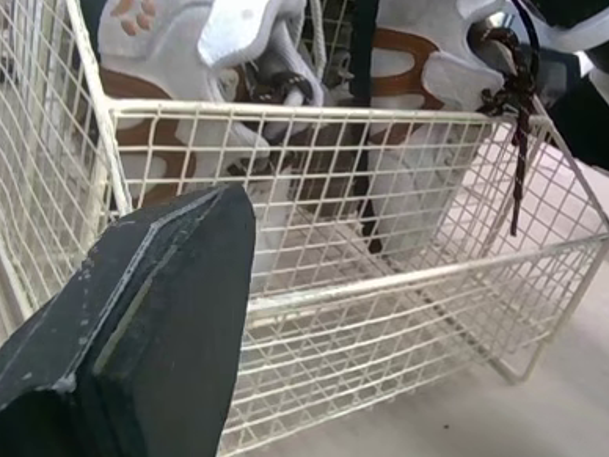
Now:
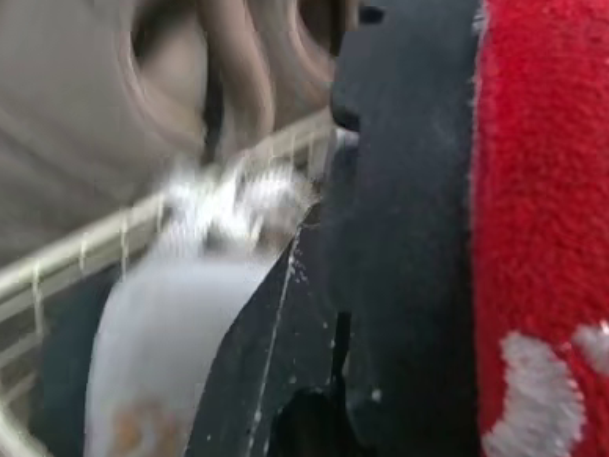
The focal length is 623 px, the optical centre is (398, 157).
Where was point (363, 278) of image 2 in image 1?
out of view
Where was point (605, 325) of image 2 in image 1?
out of view
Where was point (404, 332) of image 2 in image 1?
out of view
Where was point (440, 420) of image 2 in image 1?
out of view
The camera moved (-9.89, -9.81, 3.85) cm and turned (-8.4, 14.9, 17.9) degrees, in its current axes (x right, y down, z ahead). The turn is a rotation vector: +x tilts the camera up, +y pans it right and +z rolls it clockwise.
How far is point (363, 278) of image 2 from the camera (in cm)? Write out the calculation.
In image 1: out of view, so can't triangulate
Depth ≈ 5.7 cm
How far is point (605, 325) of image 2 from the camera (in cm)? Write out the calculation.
In image 1: out of view, so can't triangulate
Depth ≈ 5.1 cm
